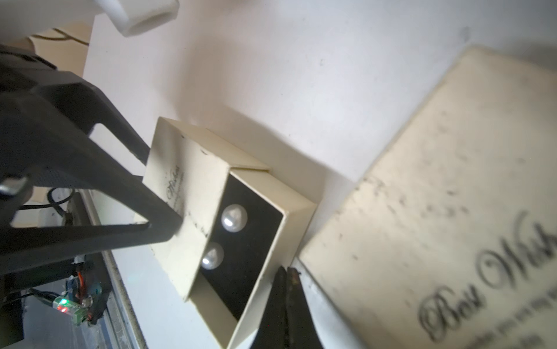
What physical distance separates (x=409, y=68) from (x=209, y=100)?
0.122 meters

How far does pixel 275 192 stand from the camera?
3.67 inches

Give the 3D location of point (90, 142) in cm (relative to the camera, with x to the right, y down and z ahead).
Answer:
(-7.6, -1.2, 8.0)

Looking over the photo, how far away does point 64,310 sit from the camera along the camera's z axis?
27.0 centimetres

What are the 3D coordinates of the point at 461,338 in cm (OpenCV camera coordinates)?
(4.7, 3.9, 5.0)

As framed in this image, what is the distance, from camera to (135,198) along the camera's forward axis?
9.5 centimetres

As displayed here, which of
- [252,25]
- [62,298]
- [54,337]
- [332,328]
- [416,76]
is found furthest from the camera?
[54,337]

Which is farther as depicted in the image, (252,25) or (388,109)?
(252,25)

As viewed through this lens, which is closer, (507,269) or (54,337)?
(507,269)

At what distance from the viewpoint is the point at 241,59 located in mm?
127

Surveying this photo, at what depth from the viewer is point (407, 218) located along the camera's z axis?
0.190 ft

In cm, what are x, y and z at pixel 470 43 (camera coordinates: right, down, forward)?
(6.8, -4.3, 6.9)

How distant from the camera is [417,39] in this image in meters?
0.077

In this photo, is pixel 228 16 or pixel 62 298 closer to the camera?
pixel 228 16

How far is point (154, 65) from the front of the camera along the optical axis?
7.76 inches

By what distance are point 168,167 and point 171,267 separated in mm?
60

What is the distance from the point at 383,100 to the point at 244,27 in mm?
101

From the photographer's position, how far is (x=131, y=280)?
0.751 feet

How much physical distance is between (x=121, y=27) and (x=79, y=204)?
0.366 metres

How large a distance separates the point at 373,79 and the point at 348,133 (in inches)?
0.91

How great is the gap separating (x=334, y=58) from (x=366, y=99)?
0.025 metres

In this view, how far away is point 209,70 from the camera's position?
14.5 cm

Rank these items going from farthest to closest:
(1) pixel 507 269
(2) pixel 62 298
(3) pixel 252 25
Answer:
(2) pixel 62 298
(3) pixel 252 25
(1) pixel 507 269
